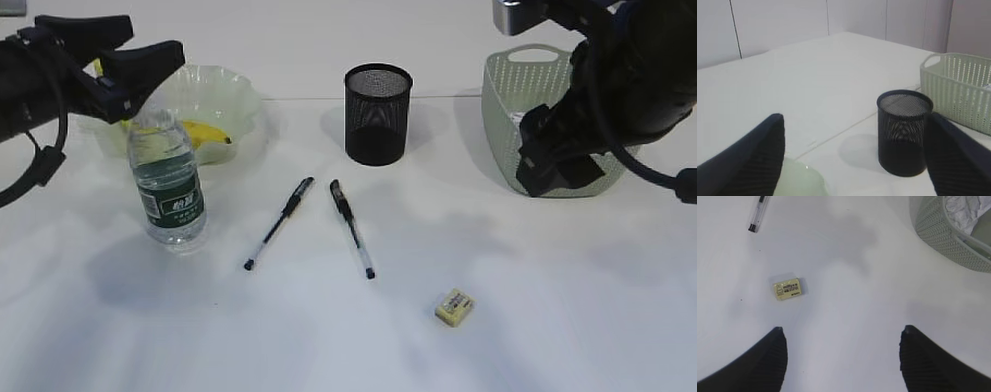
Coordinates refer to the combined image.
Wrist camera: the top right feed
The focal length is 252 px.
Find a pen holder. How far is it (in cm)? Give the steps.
Position in the image: (903, 131)
Edges: (905, 90), (905, 177)
Size in pixels = 177 - 90 = 87 px
Real size ≈ 13.0 cm
Depth = focal length · real size / size in pixels = 252 · 13.0 / 87 = 37.7 cm
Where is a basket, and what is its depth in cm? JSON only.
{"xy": [970, 90], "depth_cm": 44.7}
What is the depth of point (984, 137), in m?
0.46
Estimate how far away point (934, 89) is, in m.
0.51
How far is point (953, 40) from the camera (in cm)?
181.8
